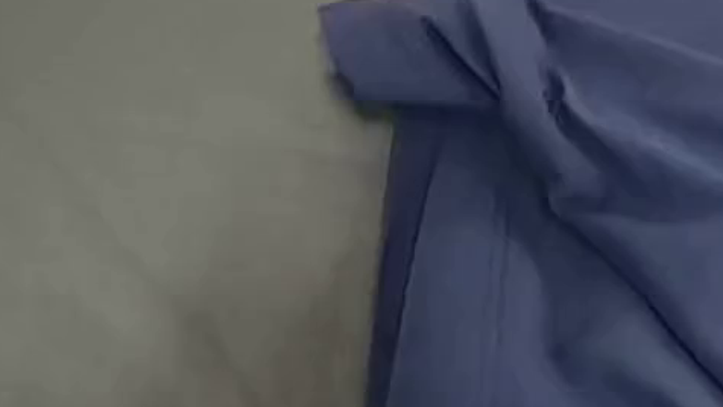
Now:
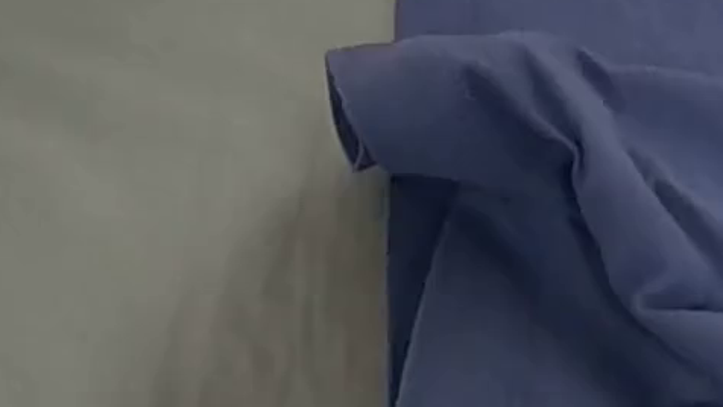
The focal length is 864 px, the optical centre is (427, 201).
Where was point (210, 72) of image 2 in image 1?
[32, 304]
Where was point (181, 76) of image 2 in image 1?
[1, 304]
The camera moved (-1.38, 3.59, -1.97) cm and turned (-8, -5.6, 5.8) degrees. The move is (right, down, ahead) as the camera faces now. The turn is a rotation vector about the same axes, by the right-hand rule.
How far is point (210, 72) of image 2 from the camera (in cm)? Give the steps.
In image 1: (32, 304)
Lens distortion: too large to triangulate
Estimated depth ≈ 20.1 cm
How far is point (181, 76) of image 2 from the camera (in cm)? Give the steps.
In image 1: (1, 304)
Lens distortion: too large to triangulate
Estimated depth ≈ 20.0 cm
